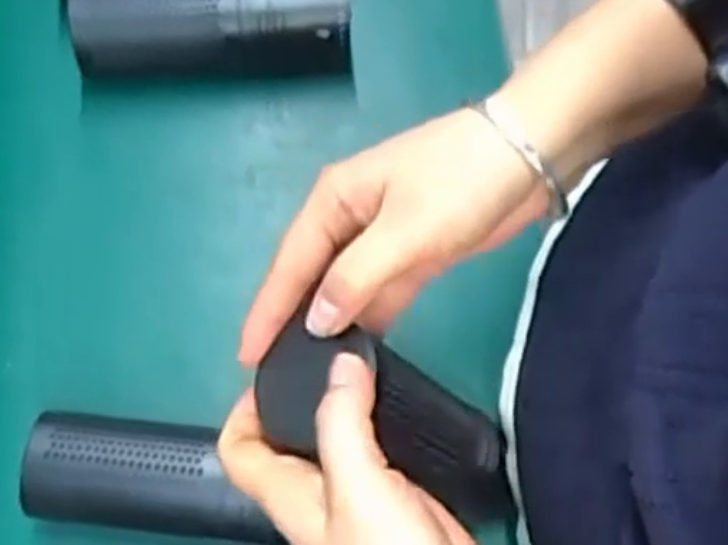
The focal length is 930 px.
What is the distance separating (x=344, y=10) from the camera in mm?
540

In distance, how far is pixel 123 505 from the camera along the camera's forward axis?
45.5cm

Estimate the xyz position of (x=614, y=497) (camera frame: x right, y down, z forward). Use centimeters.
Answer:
(8.8, 7.9, 33.7)

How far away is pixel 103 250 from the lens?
0.553m

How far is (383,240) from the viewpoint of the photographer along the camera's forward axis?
0.345 m

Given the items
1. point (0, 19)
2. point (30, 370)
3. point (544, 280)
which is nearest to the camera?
point (544, 280)

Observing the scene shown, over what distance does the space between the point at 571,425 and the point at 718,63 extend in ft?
0.475

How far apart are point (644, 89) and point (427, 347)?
0.904ft

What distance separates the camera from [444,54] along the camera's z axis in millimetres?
559

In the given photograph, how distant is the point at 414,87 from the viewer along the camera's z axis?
0.552 m

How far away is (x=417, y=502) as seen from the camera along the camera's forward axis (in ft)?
1.051

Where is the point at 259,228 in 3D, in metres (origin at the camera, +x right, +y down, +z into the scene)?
(-0.062, -0.026, 0.554)

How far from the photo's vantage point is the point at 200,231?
555 millimetres

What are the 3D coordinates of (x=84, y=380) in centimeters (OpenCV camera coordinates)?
(-15.7, 6.0, 52.3)

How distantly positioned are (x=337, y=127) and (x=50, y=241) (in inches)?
7.30

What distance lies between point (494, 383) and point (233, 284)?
180 millimetres

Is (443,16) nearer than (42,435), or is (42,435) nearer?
(42,435)

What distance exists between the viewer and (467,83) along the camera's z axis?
1.830ft

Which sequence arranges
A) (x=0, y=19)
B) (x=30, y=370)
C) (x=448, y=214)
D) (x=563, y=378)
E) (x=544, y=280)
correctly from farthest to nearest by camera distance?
(x=0, y=19), (x=30, y=370), (x=544, y=280), (x=563, y=378), (x=448, y=214)

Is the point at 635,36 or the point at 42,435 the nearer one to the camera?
the point at 635,36

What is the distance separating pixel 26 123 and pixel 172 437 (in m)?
0.233

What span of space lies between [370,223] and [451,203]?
0.033 meters

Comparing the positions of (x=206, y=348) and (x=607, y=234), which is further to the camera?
(x=206, y=348)
